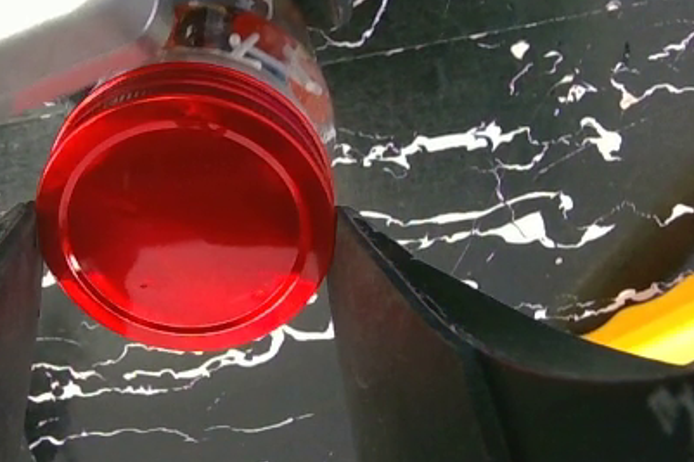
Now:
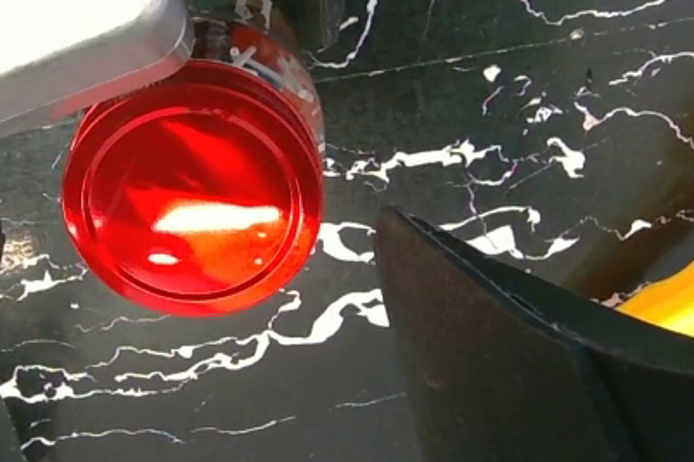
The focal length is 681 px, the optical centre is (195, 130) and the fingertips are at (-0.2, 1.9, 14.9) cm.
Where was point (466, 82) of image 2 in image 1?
[492, 59]
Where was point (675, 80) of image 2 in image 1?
out of view
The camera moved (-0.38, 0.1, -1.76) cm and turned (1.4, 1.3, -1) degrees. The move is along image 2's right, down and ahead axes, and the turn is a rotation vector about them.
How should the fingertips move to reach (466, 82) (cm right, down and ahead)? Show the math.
Match in image 1: (492, 59)
Lens distortion: small
With the camera's turn undone = (492, 59) rotated by (-1.4, -1.3, 1) degrees = (474, 81)
Disparity in x = 474 - 466 = 8 px, too small to triangulate
Estimated depth: about 28.4 cm
Right of the camera = (x - centre x) * depth / focal length = (466 - 195) * 28.4 / 681 = 11.3 cm
Down from the camera = (y - centre y) * depth / focal length = (82 - 130) * 28.4 / 681 = -2.0 cm
Offset = (right, down, depth) - fingertips = (11.3, -2.0, 28.4) - (-0.2, 1.9, 14.9) = (11.5, -3.9, 13.5) cm
Between the fingers? no
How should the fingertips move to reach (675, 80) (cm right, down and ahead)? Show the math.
Match in image 1: out of view, so can't triangulate
Estimated depth: about 27.9 cm
Right of the camera: about 20.0 cm
Down from the camera: about -2.1 cm
Offset = (right, down, depth) - fingertips = (20.0, -2.1, 27.9) - (-0.2, 1.9, 14.9) = (20.2, -4.0, 13.0) cm
Between the fingers? no
